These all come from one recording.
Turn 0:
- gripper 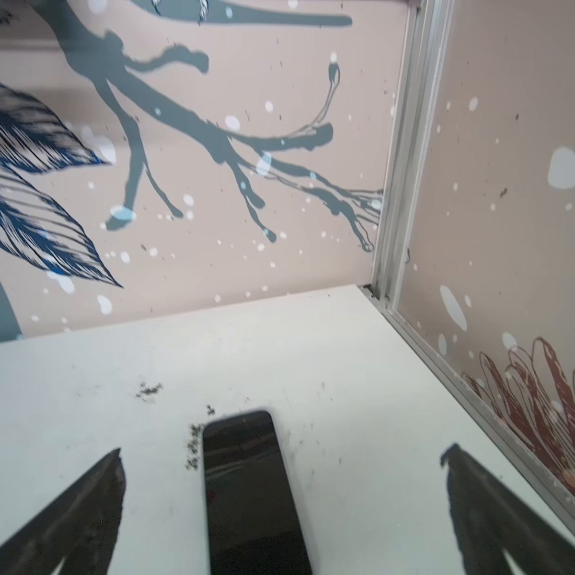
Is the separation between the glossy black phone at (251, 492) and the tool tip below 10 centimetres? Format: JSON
{"value": false}
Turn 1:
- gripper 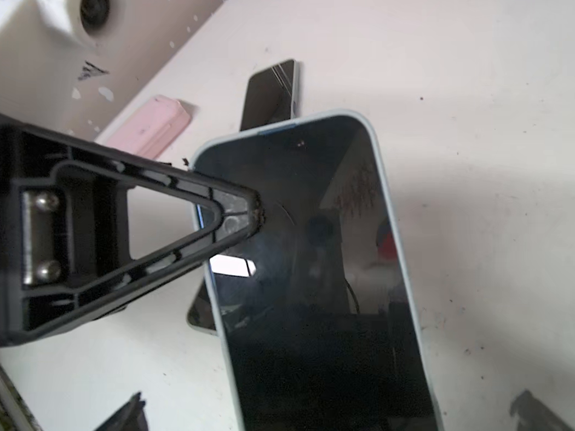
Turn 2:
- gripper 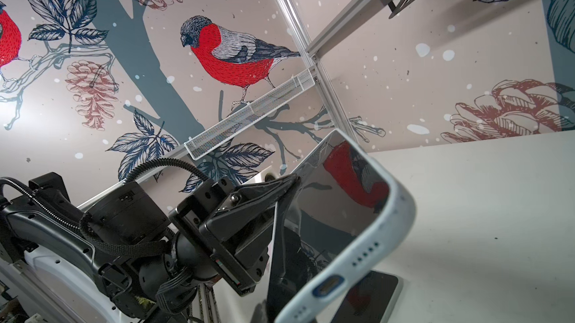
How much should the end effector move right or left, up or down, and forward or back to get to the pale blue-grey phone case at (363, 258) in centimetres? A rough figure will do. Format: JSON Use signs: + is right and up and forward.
{"right_cm": 2, "up_cm": 4, "forward_cm": -1}
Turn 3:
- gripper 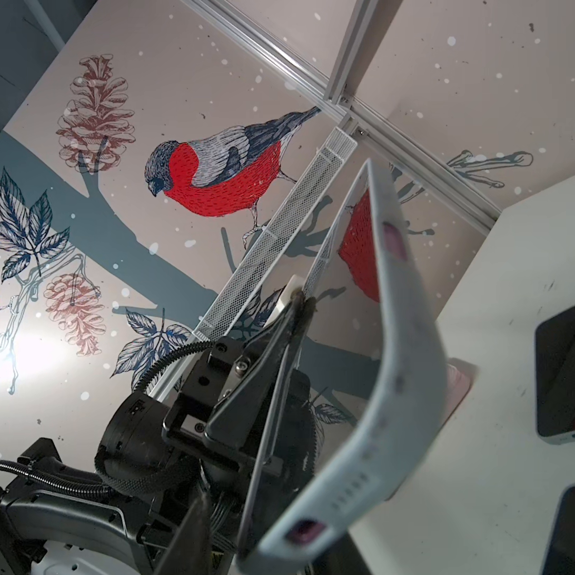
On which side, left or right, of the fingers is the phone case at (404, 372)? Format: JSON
{"value": "right"}
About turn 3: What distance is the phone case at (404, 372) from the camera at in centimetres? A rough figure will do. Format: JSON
{"value_cm": 5}
